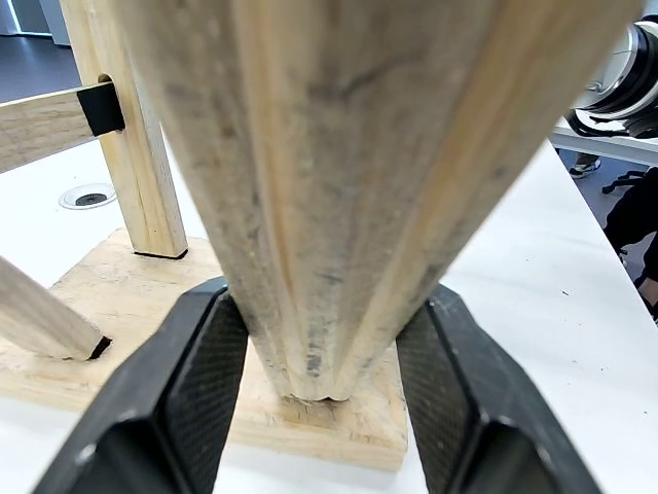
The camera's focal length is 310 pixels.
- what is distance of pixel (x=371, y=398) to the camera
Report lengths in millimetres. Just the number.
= 144
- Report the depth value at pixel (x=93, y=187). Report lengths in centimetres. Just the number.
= 35.5
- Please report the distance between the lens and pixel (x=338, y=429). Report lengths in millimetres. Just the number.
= 138
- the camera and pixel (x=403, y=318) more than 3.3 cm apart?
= yes
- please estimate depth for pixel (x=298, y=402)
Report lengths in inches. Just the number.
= 5.8
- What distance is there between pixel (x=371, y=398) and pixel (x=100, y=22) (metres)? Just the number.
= 0.232
